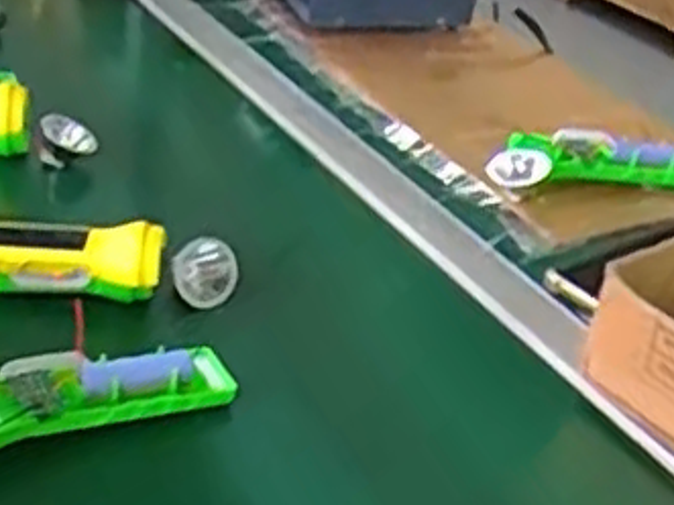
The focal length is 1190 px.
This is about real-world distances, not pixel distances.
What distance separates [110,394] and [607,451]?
318 millimetres

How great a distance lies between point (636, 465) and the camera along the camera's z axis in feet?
2.47

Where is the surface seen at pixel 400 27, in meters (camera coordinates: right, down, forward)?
(0.064, -0.231, 1.236)

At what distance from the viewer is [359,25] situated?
1.22 metres

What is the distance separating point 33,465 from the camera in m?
0.69

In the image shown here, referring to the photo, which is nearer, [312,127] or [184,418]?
[184,418]

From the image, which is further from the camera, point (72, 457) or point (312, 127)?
point (312, 127)

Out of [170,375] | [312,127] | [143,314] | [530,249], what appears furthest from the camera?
[312,127]

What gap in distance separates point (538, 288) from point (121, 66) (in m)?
0.59

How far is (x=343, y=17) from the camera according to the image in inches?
47.57

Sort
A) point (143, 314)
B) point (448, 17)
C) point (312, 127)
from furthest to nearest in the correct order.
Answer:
point (448, 17), point (312, 127), point (143, 314)

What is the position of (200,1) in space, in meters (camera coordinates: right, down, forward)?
(-0.145, -0.268, 1.268)

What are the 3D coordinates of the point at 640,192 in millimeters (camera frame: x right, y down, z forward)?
(246, -49, 997)

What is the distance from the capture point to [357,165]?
0.95m

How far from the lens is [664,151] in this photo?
0.99 meters

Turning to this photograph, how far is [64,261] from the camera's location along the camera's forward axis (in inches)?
29.36

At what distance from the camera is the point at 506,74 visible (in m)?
1.22

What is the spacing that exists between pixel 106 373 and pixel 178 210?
581mm

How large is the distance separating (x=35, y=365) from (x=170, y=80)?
652 mm

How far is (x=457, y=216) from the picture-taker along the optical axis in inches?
36.23

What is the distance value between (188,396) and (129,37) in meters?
0.68

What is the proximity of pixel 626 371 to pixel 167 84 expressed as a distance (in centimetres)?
69.5

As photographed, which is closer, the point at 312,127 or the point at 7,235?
the point at 7,235
